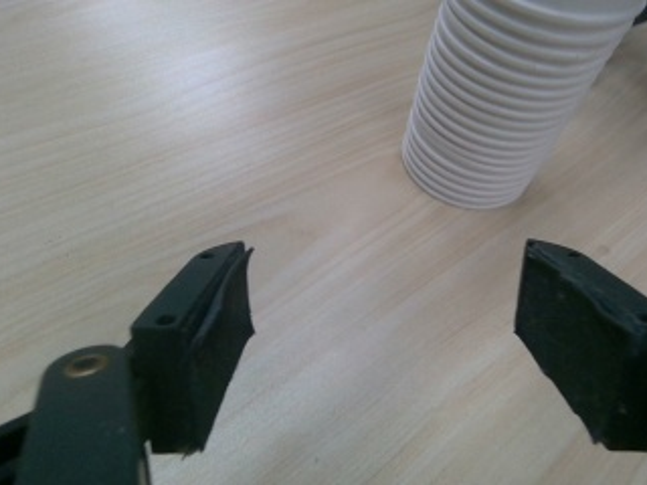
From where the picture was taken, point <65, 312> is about 7.0 in away.
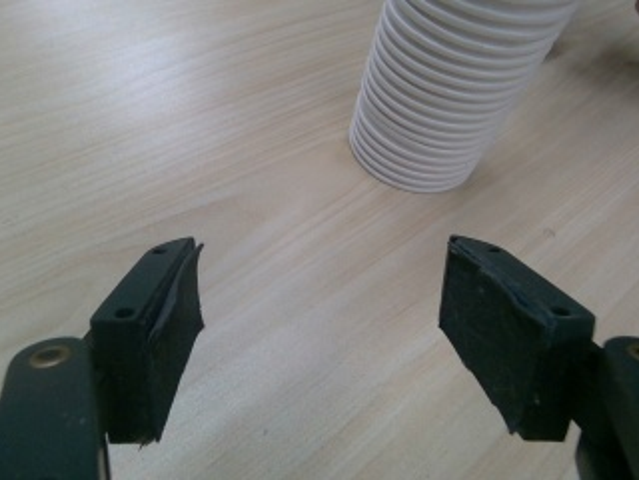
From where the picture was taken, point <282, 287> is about 7.5 in away.
